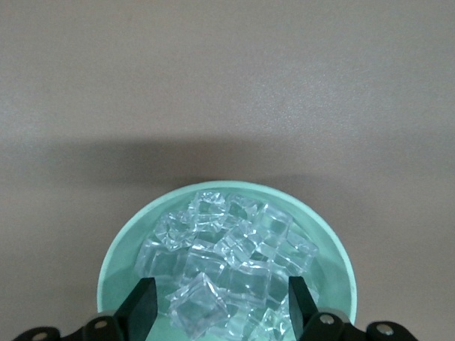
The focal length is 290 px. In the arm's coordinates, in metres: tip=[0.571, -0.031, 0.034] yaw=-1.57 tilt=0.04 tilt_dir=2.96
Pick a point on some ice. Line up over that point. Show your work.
Ice: at (224, 275)
Spot straight below the gripper: (223, 274)
Offset right in the image ≈ 0.001 m
Offset up in the image ≈ -0.001 m
Image right, in the arm's axes = (cos(yaw), sin(yaw)) = (cos(-1.57), sin(-1.57)) = (0.001, -1.000)
Image up, in the arm's axes = (-sin(yaw), cos(yaw)) = (1.000, 0.001)
Move = offset right × image right + offset up × image up = 0.001 × (0.001, -1.000) + (-0.001) × (1.000, 0.001) = (-0.001, -0.001) m
New position = tip + move = (0.571, -0.031) + (-0.001, -0.001) = (0.570, -0.032) m
Length of the move = √((-0.001)² + (-0.001)²) = 0.001 m
Lined up to begin with (within 0.02 m)? 0.001 < 0.02, so yes
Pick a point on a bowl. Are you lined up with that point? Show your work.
Bowl: at (119, 256)
Spot straight below the gripper: (223, 274)
Offset right in the image ≈ -0.054 m
Offset up in the image ≈ 0.021 m
Image right, in the arm's axes = (cos(yaw), sin(yaw)) = (cos(-1.57), sin(-1.57)) = (0.001, -1.000)
Image up, in the arm's axes = (-sin(yaw), cos(yaw)) = (1.000, 0.001)
Move = offset right × image right + offset up × image up = -0.054 × (0.001, -1.000) + 0.021 × (1.000, 0.001) = (0.021, 0.054) m
New position = tip + move = (0.571, -0.031) + (0.021, 0.054) = (0.592, 0.023) m
Length of the move = √(0.021² + 0.054²) = 0.058 m
Lined up (within 0.02 m)? 0.058 ≥ 0.02, so no
